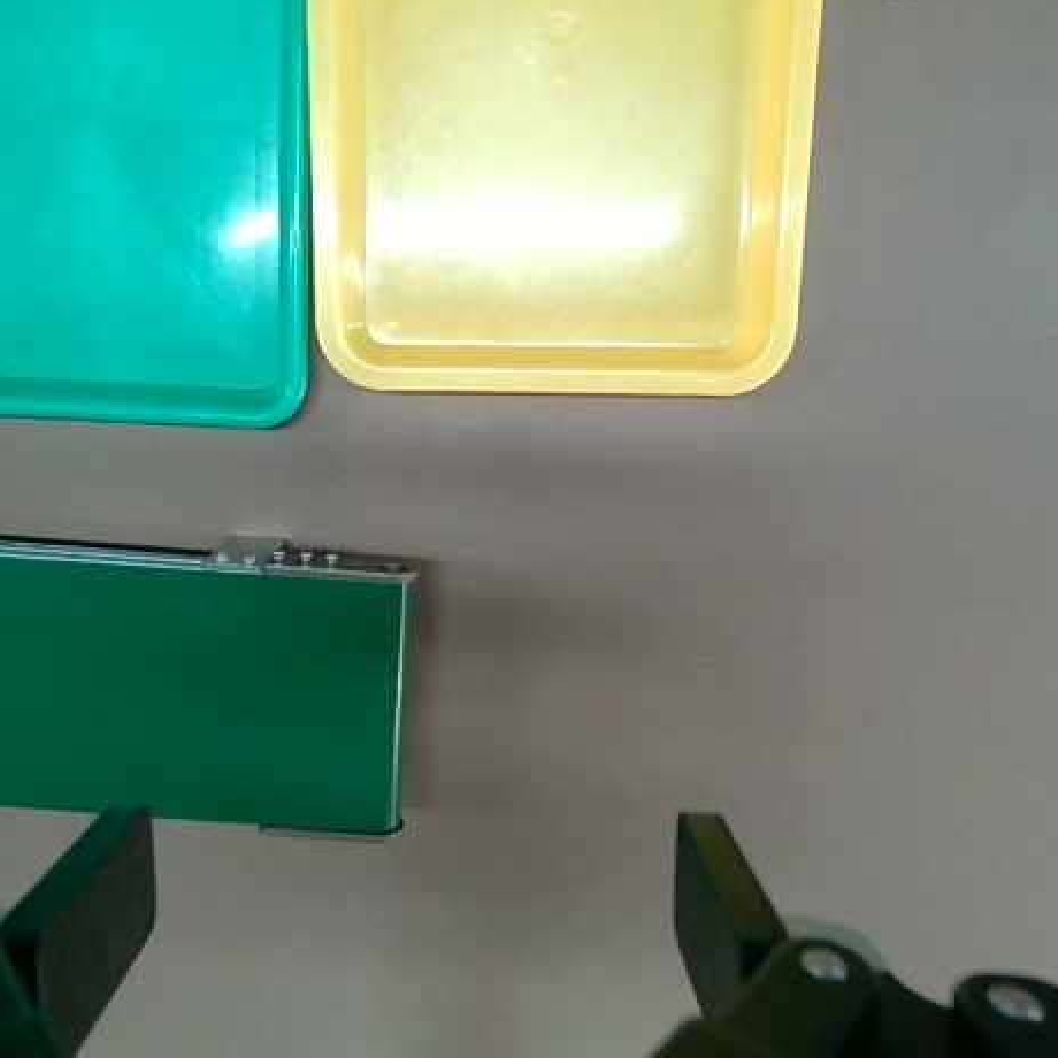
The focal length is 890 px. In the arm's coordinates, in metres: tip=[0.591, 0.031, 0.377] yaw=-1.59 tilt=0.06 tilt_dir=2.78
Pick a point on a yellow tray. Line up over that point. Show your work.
Yellow tray: at (560, 139)
Going straight down, the gripper lands at: (470, 499)
Offset right in the image ≈ 0.053 m
Offset up in the image ≈ 0.204 m
Image right, in the arm's axes = (cos(yaw), sin(yaw)) = (cos(-1.59), sin(-1.59)) = (-0.019, -1.000)
Image up, in the arm's axes = (-sin(yaw), cos(yaw)) = (1.000, -0.019)
Move = offset right * image right + offset up * image up = 0.053 * (-0.019, -1.000) + 0.204 * (1.000, -0.019) = (0.203, -0.057) m
Target = tip + move = (0.591, 0.031) + (0.203, -0.057) = (0.794, -0.026) m
Length of the move = sqrt(0.203^2 + (-0.057)^2) = 0.211 m
Lined up before moving (within 0.02 m)? 0.211 >= 0.02, so no
